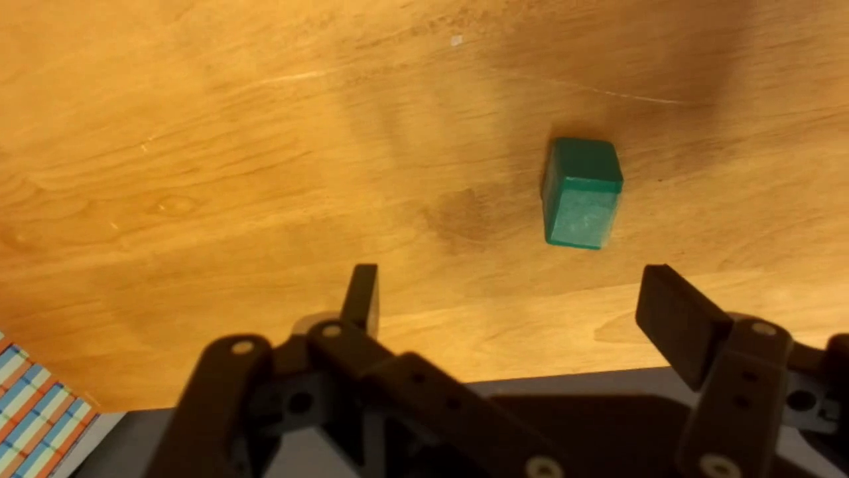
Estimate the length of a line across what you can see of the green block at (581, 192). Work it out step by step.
True size ≈ 4.5 cm
Edges: (575, 247), (588, 140)
Size in the image = √((588 - 575)² + (247 - 140)²) = 108 px
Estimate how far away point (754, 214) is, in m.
0.219
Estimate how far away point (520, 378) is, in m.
0.316
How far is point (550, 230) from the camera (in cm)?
20.0
